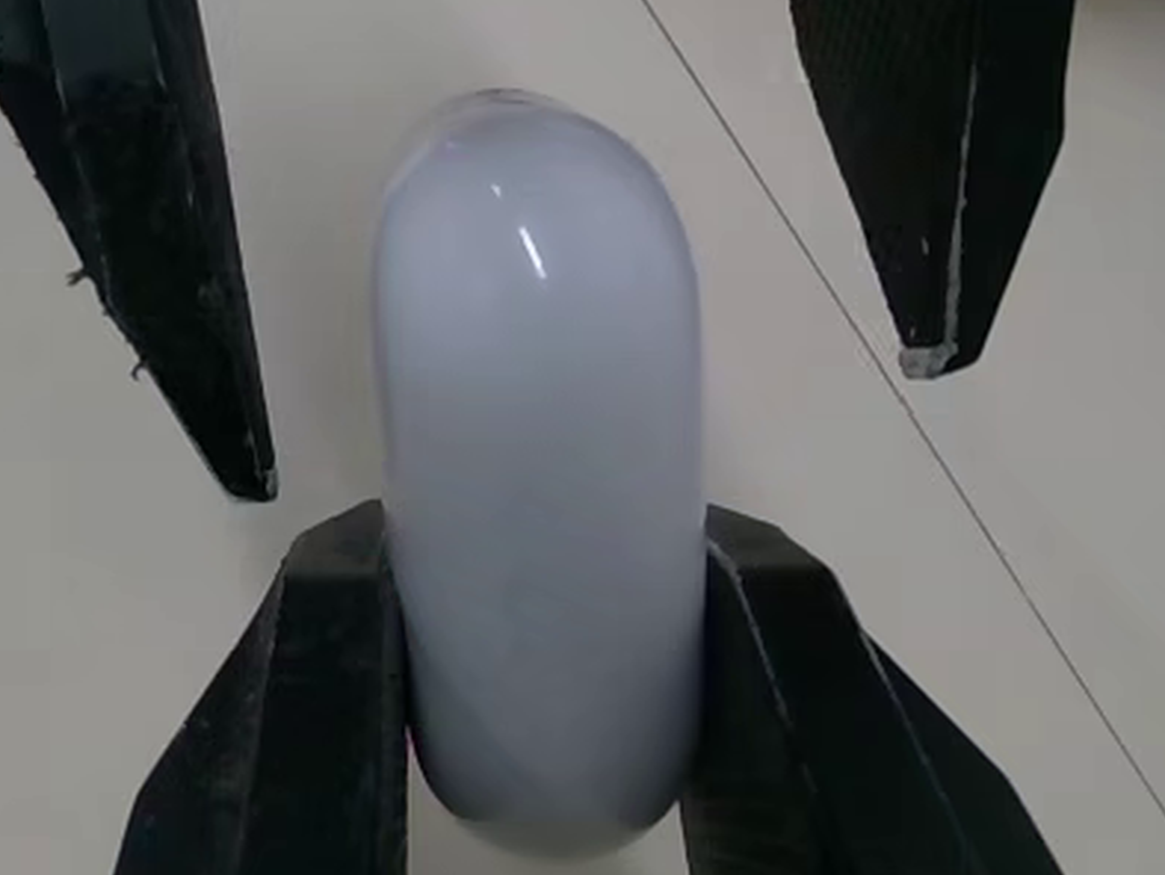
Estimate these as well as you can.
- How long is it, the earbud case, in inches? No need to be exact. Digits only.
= 2
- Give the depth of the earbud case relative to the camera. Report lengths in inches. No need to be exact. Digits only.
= 3
